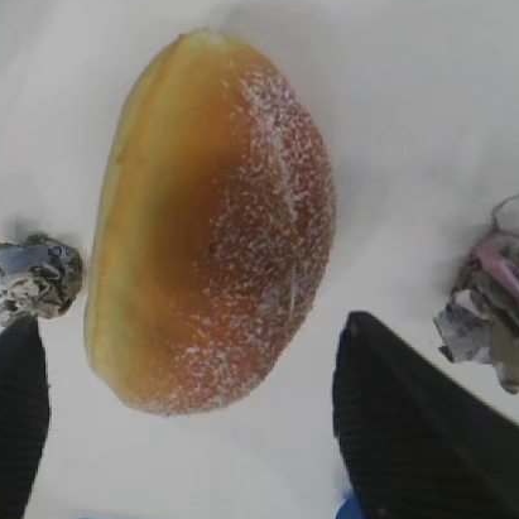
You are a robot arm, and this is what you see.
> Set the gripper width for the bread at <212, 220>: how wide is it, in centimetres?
6.0 centimetres.
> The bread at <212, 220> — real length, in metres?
0.099 metres.
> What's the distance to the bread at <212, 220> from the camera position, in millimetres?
140 millimetres.
